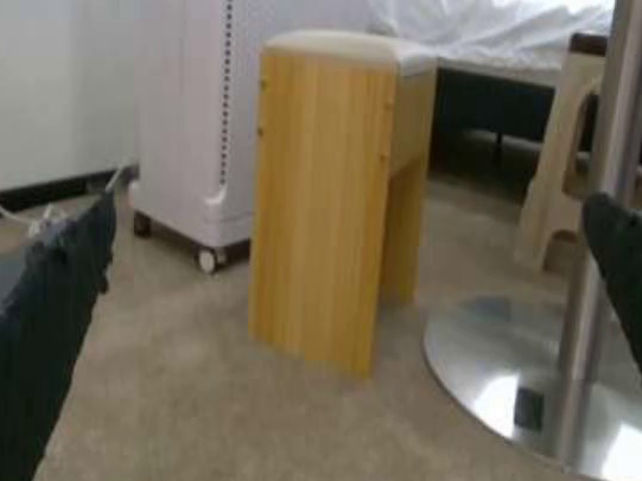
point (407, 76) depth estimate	1.0 meters.
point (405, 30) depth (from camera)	2.4 meters.
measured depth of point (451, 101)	2.4 meters.
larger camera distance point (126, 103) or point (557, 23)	Point (557, 23).
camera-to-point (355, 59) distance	0.9 meters.
